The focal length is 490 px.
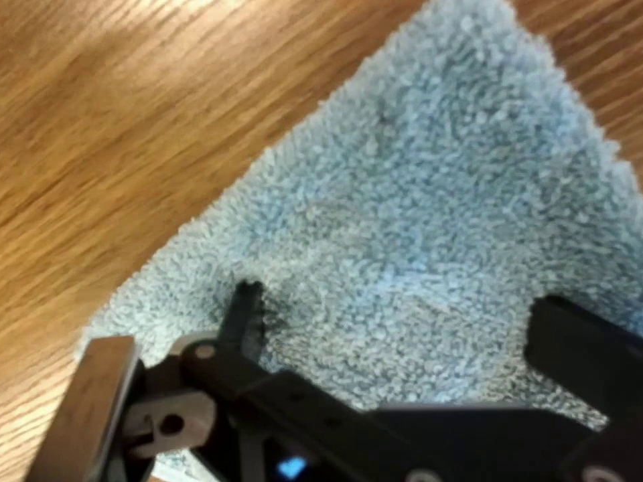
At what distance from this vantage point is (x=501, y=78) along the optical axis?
0.384ft

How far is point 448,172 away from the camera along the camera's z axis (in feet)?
0.422

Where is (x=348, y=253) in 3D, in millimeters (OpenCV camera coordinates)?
(8, 4, 142)

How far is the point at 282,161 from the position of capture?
137 mm

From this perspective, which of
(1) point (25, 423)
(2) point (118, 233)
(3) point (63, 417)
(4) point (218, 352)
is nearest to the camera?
(3) point (63, 417)

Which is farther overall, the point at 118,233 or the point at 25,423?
the point at 25,423

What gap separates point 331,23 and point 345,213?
0.049 metres

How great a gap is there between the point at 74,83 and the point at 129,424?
98mm

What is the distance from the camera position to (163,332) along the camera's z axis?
0.158 meters

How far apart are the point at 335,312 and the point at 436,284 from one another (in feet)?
0.102

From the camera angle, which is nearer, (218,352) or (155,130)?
(218,352)

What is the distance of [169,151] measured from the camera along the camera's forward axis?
14.5 centimetres

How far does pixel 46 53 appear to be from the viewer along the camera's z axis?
13.7 cm

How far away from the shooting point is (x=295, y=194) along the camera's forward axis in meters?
0.138

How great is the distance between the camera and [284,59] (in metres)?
0.131

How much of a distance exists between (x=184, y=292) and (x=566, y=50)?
0.125 m

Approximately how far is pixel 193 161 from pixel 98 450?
8.6 centimetres

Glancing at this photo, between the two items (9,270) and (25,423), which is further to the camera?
(25,423)

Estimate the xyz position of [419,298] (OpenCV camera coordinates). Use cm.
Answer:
(2.8, 1.7, 14.3)

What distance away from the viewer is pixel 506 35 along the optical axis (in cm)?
11.4

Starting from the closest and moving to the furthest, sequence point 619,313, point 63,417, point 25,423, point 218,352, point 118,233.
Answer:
point 63,417 → point 218,352 → point 619,313 → point 118,233 → point 25,423

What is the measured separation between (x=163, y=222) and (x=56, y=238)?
3.9 cm

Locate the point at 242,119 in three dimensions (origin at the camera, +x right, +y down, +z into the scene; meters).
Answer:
(-0.022, -0.034, 0.139)
